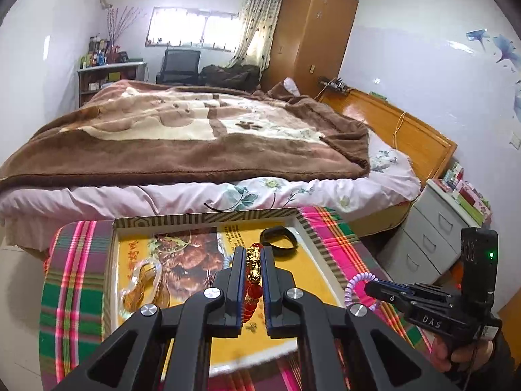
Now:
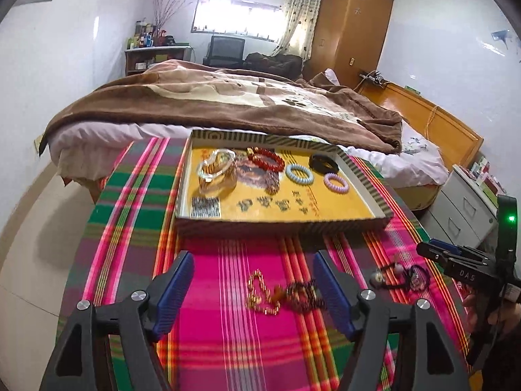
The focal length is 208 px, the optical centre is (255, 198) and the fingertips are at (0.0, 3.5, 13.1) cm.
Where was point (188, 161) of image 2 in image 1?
[114, 266]
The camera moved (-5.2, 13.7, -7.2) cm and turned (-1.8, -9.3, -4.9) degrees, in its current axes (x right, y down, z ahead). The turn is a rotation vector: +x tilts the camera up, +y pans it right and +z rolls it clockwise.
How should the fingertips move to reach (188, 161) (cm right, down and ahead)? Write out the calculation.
Match in image 1: (114, 266)
Lens distortion: too large to triangulate
Depth by eye ≈ 32.2 cm
Right of the camera ≈ -10.9 cm
Down from the camera ≈ -6.0 cm
From the fingertips = (right, down, depth) - fingertips = (-10.9, -6.0, 32.2) - (0.0, 3.5, 13.1) = (-10.9, -9.5, 19.1) cm
Between the fingers? no
